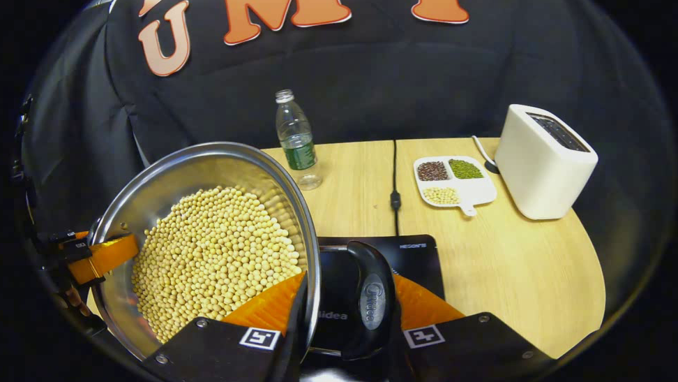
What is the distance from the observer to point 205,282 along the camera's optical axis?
6.57 inches

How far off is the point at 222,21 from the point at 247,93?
28.0cm

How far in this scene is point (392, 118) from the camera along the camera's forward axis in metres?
0.572

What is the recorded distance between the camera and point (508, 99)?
1.476ft

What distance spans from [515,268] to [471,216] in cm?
12.4

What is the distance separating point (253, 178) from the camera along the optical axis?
19.9 cm

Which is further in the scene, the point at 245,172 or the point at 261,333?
the point at 245,172

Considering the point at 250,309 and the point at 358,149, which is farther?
the point at 358,149

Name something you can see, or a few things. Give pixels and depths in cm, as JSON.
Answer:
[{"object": "pot", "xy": [198, 160], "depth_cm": 19.8}, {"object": "cooktop", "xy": [413, 254], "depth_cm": 25.0}, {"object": "soybeans", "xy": [215, 254], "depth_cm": 18.7}, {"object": "black handle", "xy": [371, 296], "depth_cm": 10.3}]

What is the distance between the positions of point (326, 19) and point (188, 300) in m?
0.634

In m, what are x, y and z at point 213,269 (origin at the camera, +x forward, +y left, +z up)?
(0.176, 0.118, -0.086)

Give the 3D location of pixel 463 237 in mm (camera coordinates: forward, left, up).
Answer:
(298, -189, -83)

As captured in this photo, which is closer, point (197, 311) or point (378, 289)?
point (378, 289)

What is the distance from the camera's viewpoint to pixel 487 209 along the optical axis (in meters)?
0.326

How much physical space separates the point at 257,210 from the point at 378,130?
1.610 feet

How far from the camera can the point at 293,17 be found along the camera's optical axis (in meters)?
0.378

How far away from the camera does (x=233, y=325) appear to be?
68 mm

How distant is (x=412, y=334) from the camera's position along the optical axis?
2.56 inches
